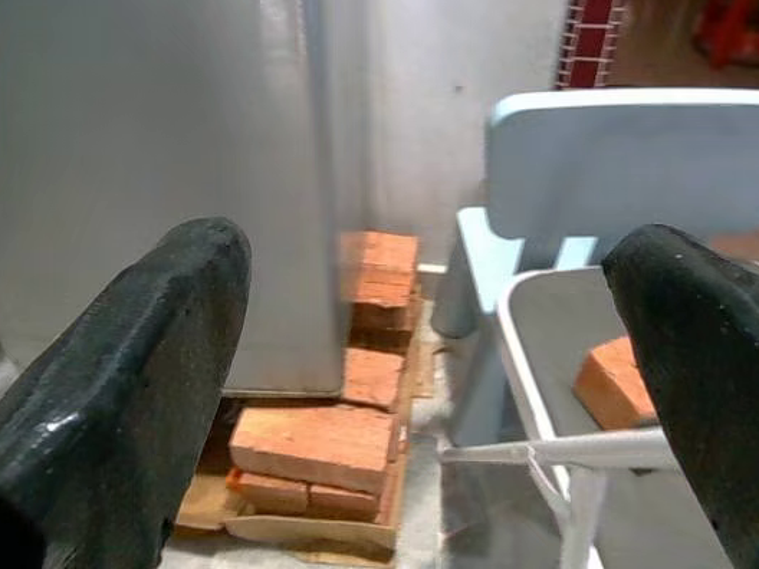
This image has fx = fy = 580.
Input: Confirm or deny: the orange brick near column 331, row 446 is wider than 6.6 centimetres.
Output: yep
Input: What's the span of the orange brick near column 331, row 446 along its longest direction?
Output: 20.3 centimetres
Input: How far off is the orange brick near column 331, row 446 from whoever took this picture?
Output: 74.2 centimetres
